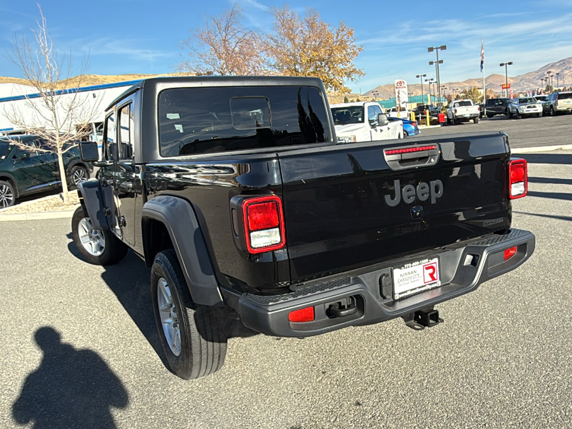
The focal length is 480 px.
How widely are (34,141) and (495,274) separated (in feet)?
42.2

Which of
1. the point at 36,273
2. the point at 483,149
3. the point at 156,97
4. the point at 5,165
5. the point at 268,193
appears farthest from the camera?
the point at 5,165

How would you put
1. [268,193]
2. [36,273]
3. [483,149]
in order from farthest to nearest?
1. [36,273]
2. [483,149]
3. [268,193]

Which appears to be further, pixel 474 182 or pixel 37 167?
pixel 37 167

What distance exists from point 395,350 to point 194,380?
1418mm

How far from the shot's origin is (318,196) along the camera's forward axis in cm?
252

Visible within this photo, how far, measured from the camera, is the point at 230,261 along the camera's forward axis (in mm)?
2614

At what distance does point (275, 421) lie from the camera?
278 centimetres

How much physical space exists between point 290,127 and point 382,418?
2522mm

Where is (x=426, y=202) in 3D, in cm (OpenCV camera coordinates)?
(86, -8, 290)

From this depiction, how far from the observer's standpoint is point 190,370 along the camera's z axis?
3150mm

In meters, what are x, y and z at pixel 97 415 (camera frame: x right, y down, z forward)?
(-1.14, 1.22, 3.03)

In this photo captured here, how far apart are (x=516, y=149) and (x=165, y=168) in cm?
1520

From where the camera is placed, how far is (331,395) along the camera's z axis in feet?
9.79

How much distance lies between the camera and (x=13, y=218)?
35.2 feet

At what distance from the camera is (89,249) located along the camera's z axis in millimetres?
6468

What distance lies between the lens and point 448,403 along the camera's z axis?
9.00ft

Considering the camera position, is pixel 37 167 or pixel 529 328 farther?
pixel 37 167

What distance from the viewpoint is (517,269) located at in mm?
4808

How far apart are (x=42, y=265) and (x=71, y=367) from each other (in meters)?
3.45

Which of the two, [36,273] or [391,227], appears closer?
[391,227]

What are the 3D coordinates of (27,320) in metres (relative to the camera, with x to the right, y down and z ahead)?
(-2.43, 0.99, 4.75)

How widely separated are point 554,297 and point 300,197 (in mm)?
2828
